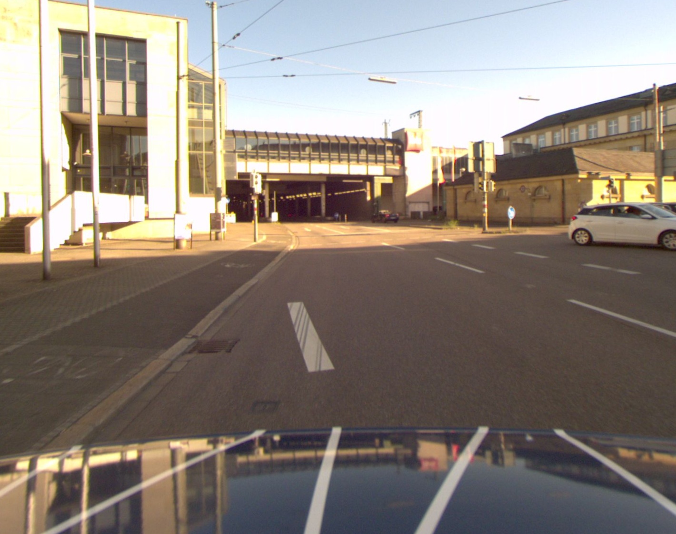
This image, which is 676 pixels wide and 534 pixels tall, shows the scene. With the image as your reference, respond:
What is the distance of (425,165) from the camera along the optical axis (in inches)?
2097

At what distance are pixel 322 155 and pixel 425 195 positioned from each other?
14.4 metres

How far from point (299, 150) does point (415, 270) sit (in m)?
41.7

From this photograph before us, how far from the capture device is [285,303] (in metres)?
7.90

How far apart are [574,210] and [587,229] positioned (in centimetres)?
1896

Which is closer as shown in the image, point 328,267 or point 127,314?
point 127,314

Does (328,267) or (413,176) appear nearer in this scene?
(328,267)

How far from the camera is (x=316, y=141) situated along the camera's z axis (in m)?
48.0

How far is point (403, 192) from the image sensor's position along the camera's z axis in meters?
53.4

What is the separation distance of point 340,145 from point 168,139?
107 feet

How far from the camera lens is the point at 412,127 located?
171 feet

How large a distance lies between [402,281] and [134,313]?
17.6ft

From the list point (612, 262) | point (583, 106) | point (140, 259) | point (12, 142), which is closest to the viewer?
point (612, 262)

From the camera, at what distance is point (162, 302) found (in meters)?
7.70

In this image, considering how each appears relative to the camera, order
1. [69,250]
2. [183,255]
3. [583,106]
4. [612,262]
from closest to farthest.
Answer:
1. [612,262]
2. [183,255]
3. [69,250]
4. [583,106]

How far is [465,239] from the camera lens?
19687mm

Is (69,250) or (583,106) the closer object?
(69,250)

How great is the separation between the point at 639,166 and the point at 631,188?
2917mm

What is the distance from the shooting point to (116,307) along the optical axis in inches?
287

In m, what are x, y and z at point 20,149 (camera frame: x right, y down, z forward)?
(-14.57, -5.40, 19.25)

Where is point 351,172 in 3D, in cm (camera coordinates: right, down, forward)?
(147, -1122, 5017)

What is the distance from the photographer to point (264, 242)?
2097 centimetres

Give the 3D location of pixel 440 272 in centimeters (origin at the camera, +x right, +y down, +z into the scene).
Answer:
(244, 10, 1053)
